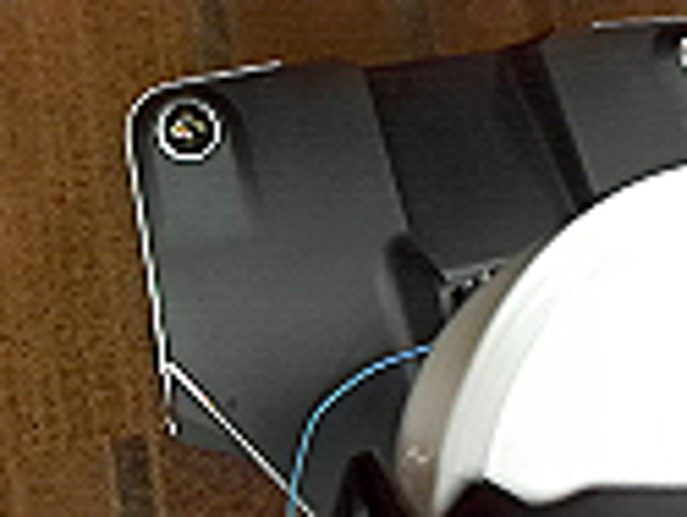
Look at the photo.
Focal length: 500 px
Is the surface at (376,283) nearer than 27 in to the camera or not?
Yes.
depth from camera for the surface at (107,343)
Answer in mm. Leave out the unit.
658
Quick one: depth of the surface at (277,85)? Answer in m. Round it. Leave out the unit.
0.47
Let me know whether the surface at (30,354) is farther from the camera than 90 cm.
No.
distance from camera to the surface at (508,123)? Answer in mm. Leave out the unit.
545
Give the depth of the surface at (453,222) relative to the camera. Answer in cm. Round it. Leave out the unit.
49
